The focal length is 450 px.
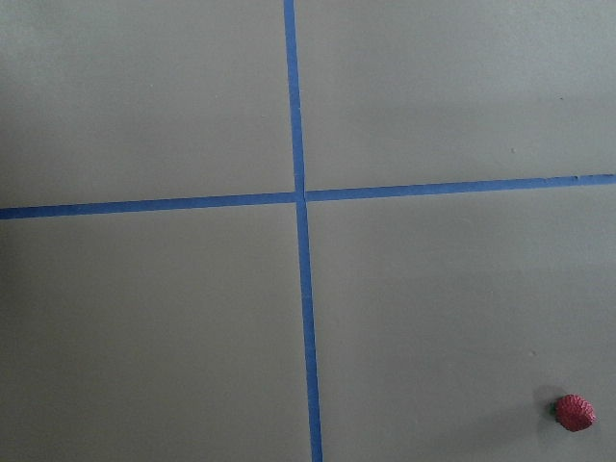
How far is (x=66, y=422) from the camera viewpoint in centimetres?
39.6

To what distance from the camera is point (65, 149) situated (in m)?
0.411

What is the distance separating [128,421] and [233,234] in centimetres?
19.0

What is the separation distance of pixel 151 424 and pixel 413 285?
267 mm

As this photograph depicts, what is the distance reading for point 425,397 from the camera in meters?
0.409

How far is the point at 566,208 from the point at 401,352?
0.208m

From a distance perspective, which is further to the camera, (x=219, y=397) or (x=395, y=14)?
(x=395, y=14)

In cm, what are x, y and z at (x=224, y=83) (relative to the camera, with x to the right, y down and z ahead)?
(-7.9, -14.1, 42.1)

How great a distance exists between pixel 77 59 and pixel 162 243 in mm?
191

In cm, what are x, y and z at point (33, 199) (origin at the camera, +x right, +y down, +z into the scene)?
(-25.1, -3.1, 40.7)

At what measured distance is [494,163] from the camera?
425 millimetres

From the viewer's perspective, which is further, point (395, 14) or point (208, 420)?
point (395, 14)

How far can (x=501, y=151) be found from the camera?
16.78 inches

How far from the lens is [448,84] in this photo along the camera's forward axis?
0.428 metres

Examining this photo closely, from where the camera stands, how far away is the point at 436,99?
427mm

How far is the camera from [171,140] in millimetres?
415

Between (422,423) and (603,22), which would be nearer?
(422,423)

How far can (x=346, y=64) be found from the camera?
0.426 meters

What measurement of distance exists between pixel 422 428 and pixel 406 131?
27.5 centimetres

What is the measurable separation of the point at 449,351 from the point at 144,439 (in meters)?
0.285

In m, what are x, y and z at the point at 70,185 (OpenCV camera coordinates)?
(-0.217, -0.044, 0.409)
